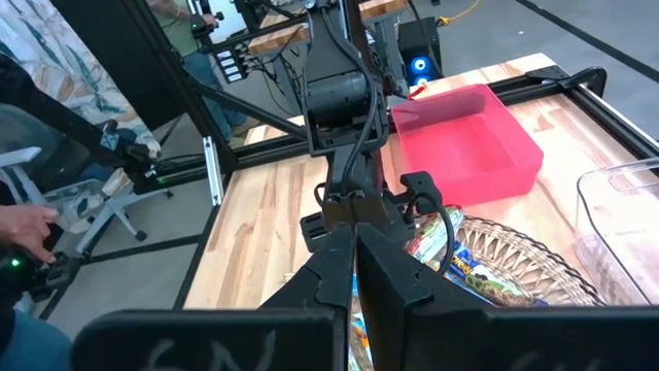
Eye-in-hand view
Looking through the camera, pixel (604, 66) is about 2.07 m away.
The estimated depth of pixel (167, 143) from the camera is 3.23 m.
The distance from the camera to pixel (559, 289) is 0.39 m.
Pixel (209, 166) lies at roughly 0.75 m from the camera.
Pixel (122, 100) appears at a camera distance of 2.96 m.
The photo places pixel (42, 194) at a depth of 1.86 m.
Pixel (616, 74) has a depth from the camera of 1.98 m.
